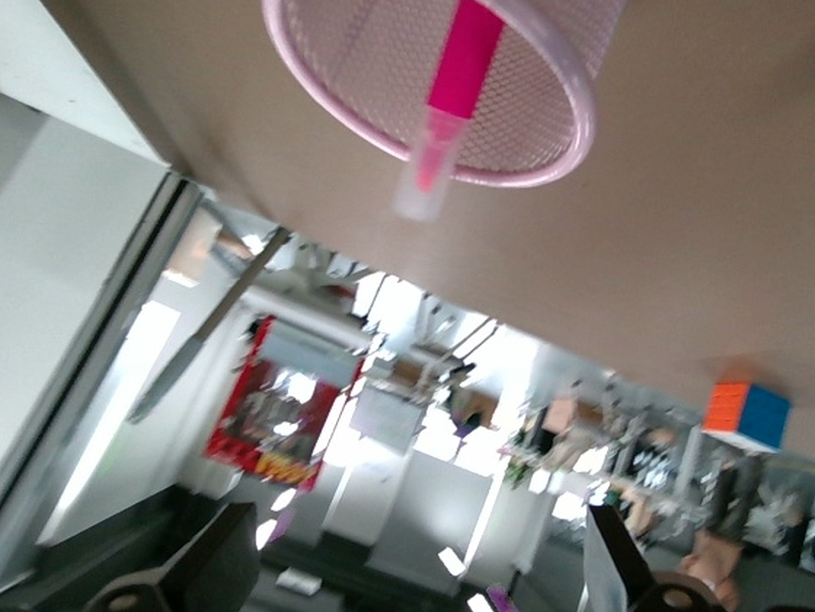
To center the pink marker on the gripper's axis, what sideways and vertical motion is required, in inches?

right 0.6in / up 5.0in

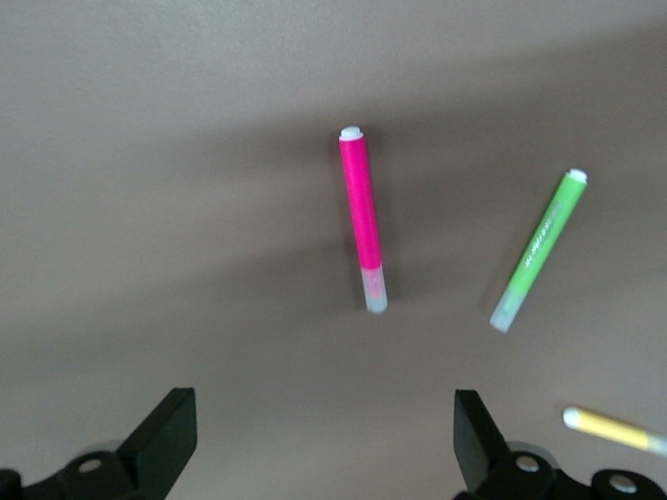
To center the pink marker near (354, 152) on the gripper's axis, what sideways and vertical motion is required, in inches?

right 0.4in / up 4.1in

